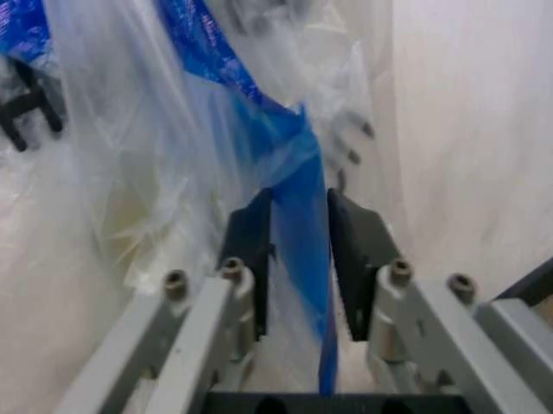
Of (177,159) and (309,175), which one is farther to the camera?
(177,159)

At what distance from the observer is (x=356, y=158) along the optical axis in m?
0.252

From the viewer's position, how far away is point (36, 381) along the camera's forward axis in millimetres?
170

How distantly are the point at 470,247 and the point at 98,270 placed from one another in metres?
0.415

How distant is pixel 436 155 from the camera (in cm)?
30.2

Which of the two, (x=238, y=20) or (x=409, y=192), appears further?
(x=409, y=192)

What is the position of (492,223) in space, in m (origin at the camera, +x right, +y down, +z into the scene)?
(0.286, 0.014, 0.369)

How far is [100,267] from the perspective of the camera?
0.172 metres

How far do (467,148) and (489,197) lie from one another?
0.077 metres

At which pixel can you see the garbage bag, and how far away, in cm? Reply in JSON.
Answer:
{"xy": [298, 172], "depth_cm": 13.7}

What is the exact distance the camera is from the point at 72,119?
0.506 ft

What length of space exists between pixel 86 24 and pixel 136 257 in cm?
10.5

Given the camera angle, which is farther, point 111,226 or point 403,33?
point 403,33

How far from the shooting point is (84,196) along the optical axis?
16.3 centimetres

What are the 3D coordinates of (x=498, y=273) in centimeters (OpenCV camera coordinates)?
(32.7, 7.1, 41.1)

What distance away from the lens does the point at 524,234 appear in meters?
0.402

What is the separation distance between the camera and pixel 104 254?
17.3cm

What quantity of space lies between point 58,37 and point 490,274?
517mm
